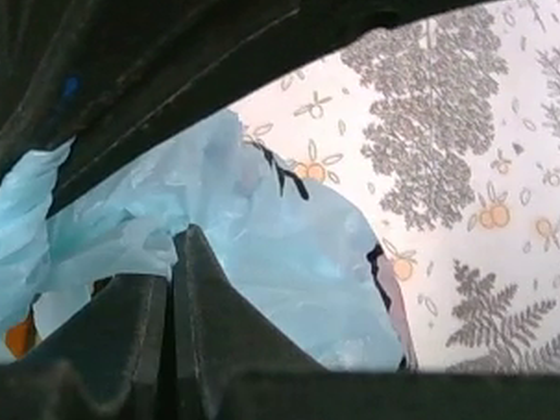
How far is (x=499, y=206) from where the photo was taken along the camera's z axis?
38.1cm

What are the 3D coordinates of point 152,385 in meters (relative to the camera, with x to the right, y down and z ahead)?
(-0.013, 0.018, 0.074)

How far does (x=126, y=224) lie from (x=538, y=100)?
31.6 centimetres

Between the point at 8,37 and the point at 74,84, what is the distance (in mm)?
17

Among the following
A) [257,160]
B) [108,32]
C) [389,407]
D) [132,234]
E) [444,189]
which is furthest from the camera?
[444,189]

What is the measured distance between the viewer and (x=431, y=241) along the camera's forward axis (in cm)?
36.7

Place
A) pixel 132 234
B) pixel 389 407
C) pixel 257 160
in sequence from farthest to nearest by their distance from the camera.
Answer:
pixel 257 160 → pixel 132 234 → pixel 389 407

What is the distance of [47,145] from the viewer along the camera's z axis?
0.10m

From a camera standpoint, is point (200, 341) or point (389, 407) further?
point (200, 341)

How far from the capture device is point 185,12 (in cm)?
8.4

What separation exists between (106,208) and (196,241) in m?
0.02

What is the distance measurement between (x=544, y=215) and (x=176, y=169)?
11.38 inches

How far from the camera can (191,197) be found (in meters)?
0.14

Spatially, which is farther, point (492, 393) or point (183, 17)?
point (183, 17)

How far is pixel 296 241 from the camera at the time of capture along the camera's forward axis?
0.17 metres

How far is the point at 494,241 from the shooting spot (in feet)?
1.23

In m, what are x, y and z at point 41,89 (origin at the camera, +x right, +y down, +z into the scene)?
(-0.031, -0.016, 0.091)

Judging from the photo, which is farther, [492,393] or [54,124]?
[54,124]

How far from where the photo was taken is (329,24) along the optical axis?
0.311 feet

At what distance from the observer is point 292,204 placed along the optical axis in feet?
0.58

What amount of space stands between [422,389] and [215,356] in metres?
0.05

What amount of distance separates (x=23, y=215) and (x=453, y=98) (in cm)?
31.1

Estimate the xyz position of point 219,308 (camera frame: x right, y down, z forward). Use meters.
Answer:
(-0.008, 0.013, 0.099)
